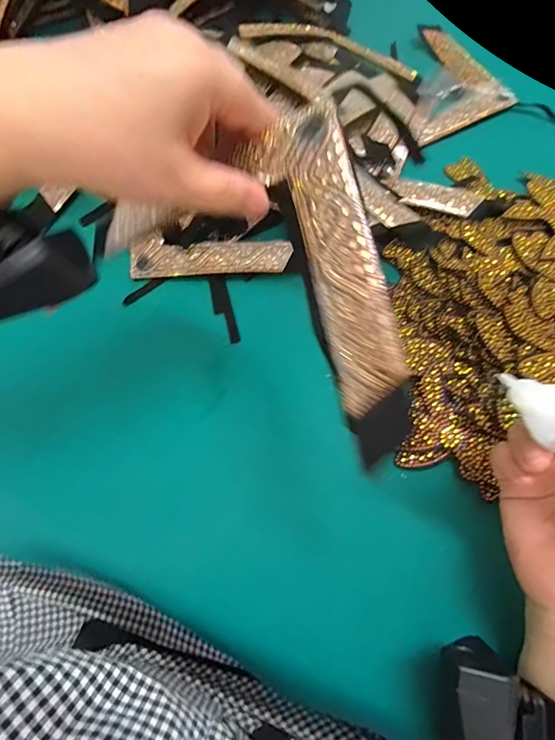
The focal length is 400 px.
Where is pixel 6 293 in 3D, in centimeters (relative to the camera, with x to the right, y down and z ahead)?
(-12.7, -3.6, 18.6)

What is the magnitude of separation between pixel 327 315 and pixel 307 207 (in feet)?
0.18

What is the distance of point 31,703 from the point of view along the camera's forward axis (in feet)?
0.61

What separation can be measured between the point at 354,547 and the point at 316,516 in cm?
4.2

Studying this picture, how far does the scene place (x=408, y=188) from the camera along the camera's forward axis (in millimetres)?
382

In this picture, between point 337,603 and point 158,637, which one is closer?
point 337,603

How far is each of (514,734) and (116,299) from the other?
0.39 meters

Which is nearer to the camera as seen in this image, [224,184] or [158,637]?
[224,184]

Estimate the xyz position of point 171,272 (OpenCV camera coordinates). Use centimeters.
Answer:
(-9.6, -8.9, 36.1)

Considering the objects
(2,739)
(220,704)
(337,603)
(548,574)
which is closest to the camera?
(2,739)

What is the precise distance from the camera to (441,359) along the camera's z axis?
317 millimetres

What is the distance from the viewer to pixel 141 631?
0.38m

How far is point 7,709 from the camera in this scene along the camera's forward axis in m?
0.18

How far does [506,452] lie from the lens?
0.23 meters

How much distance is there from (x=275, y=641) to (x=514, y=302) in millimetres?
358

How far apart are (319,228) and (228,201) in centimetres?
4.7

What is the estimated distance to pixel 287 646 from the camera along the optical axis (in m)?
0.35

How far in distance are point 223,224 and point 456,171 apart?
0.25m

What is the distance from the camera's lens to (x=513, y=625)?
0.24 meters

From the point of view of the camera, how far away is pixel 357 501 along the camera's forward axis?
0.34m

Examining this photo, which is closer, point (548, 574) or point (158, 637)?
point (548, 574)

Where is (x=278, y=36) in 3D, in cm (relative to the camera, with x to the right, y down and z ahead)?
(0.1, -36.4, 43.6)

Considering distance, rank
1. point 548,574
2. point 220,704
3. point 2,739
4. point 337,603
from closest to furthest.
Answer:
point 2,739 < point 548,574 < point 337,603 < point 220,704
